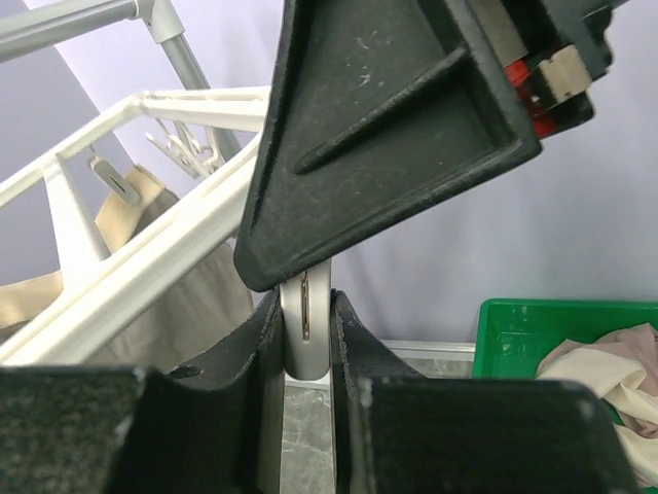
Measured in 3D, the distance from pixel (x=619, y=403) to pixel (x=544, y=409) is 541 mm.
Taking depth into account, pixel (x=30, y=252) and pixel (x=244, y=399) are 579 mm apart.
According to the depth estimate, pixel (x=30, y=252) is 508 mm from the camera.
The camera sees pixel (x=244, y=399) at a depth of 61 mm.
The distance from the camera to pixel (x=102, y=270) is 108 mm.
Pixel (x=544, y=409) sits 32 mm from the camera.
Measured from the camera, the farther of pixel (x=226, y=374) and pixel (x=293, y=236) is pixel (x=293, y=236).
